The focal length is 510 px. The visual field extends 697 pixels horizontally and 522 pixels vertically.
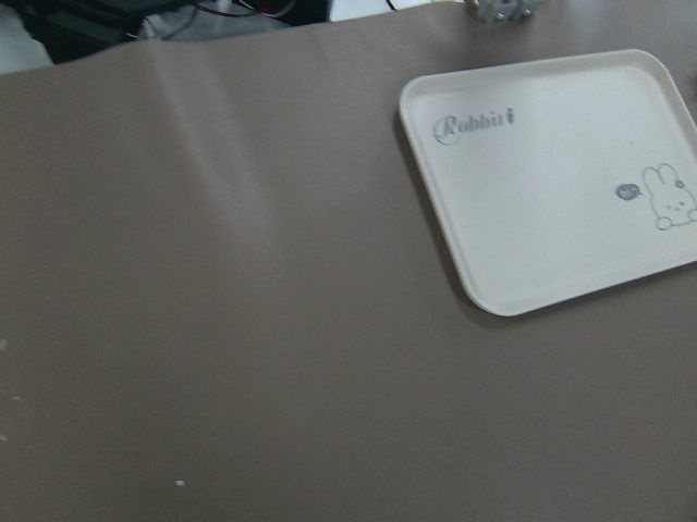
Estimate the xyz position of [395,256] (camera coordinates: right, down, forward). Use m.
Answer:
(0.038, -0.006, 0.409)

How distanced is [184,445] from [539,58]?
46.6 centimetres

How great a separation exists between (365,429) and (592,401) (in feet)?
0.624

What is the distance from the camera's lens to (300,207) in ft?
1.324

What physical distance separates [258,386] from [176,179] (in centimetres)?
16.9

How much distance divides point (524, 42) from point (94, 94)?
39.4 centimetres

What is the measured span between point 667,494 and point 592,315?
5.89 inches

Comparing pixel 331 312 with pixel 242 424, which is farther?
pixel 331 312

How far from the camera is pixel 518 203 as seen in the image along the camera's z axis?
444 millimetres

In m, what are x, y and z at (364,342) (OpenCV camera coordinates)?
(0.012, 0.059, 0.385)

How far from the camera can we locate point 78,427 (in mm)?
331

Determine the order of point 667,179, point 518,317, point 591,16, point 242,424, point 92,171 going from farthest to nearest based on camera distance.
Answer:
1. point 591,16
2. point 667,179
3. point 518,317
4. point 92,171
5. point 242,424

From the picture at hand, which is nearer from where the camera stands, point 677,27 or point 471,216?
point 471,216

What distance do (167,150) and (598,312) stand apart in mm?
379

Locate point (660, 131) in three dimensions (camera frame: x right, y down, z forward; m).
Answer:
(0.307, -0.131, 0.497)

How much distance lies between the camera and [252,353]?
1.200 feet

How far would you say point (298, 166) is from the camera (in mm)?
413

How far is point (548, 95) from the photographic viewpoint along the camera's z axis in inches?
18.96

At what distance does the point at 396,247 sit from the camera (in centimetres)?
41.1

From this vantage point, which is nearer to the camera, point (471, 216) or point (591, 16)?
point (471, 216)

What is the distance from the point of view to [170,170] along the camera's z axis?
0.390 m

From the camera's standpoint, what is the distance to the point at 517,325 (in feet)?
1.361

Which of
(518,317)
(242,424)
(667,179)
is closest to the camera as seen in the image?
(242,424)
